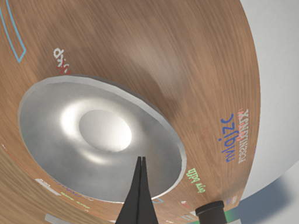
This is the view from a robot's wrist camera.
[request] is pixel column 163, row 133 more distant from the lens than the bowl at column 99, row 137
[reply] No
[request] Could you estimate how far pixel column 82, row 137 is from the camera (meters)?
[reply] Approximately 0.122 m
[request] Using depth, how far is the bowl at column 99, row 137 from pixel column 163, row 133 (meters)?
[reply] Approximately 0.069 m
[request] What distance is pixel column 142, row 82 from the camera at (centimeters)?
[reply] Approximately 9.8 cm
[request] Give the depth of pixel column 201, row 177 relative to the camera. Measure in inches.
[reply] Approximately 6.9 in
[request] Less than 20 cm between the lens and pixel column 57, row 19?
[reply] Yes
